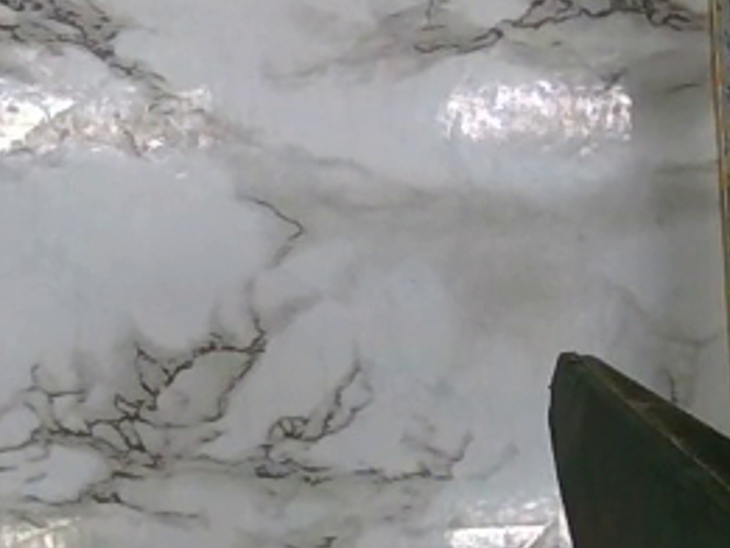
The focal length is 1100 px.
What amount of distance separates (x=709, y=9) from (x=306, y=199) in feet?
0.355

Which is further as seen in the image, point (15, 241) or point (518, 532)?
point (518, 532)

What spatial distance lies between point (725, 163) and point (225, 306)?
12.5 cm

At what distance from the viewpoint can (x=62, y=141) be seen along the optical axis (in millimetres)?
251

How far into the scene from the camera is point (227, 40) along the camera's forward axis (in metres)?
0.254

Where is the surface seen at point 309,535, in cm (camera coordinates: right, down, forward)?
(-1.4, 6.3, 26.4)

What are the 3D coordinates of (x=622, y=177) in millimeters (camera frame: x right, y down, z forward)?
(62, -24, 269)

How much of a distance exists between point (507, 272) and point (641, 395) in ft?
0.460

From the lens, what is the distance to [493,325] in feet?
0.876

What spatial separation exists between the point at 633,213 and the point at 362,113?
71 mm

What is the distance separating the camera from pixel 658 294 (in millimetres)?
272

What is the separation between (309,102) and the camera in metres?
0.258

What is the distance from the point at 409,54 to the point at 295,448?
0.098 metres

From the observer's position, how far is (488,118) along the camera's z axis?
264mm

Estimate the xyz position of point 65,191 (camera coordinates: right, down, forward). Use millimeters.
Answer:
(-70, -19, 251)

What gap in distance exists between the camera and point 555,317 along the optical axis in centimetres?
26.9

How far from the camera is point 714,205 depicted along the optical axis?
0.273m

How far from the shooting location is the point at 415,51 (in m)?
0.260

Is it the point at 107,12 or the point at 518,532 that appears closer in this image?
the point at 107,12
